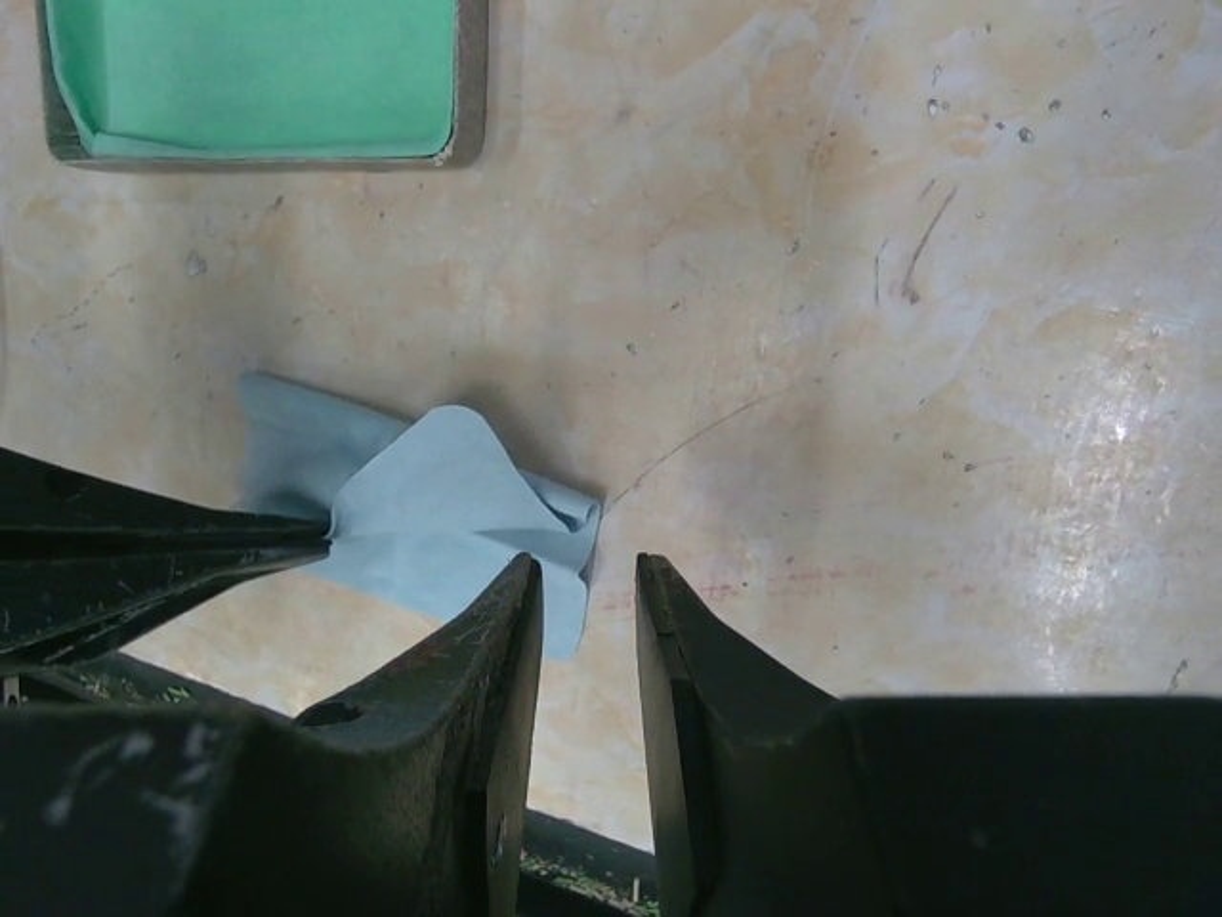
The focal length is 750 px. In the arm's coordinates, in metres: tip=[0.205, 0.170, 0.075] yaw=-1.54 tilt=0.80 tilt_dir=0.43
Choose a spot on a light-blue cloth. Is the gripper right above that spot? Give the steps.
Light-blue cloth: at (426, 501)
Where the gripper would land: (684, 504)
Gap right in the picture ≈ -0.079 m
Gap up in the picture ≈ -0.004 m
Picture right, in the arm's axes = (cos(yaw), sin(yaw)) = (cos(-1.54), sin(-1.54)) = (0.031, -1.000)
Picture up, in the arm's axes = (-sin(yaw), cos(yaw)) = (1.000, 0.031)
Move = gap right · picture right + gap up · picture up = -0.079 · (0.031, -1.000) + (-0.004) · (1.000, 0.031) = (-0.006, 0.079) m
Goal = tip + move = (0.205, 0.170) + (-0.006, 0.079) = (0.199, 0.249) m
Length of the move = √((-0.006)² + 0.079²) = 0.079 m
Lined up (within 0.02 m)? 0.079 ≥ 0.02, so no
